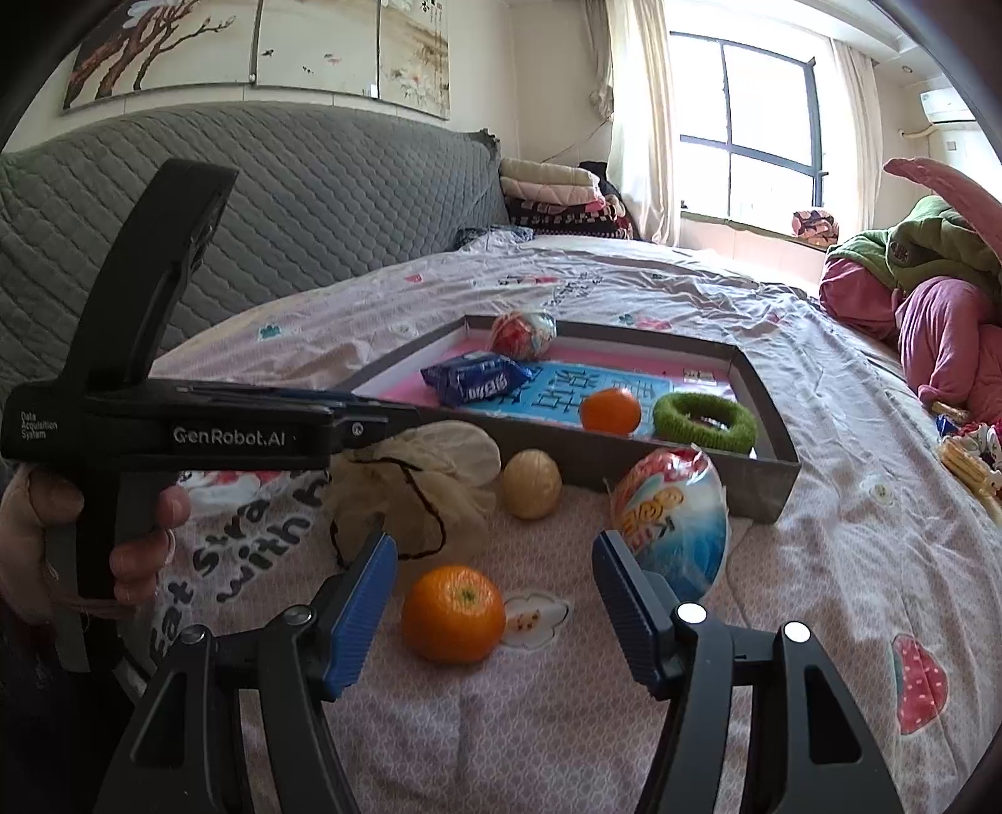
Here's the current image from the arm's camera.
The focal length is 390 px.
**Which way should the grey quilted headboard located at [282, 207] slide to get closer to the centre of the photo, right or left?**
right

**Making a collage where they overlap and the real depth order is kept, which of the wrapped toy egg located at [523, 334] or the tan ball goes behind?**
the wrapped toy egg

**With depth measured from the camera, does `depth(the wrapped toy egg located at [523, 334]) < depth(the tan ball)` hold?**
no

**Would the grey quilted headboard located at [282, 207] have to move rightward in the picture to reach its centre?**
yes

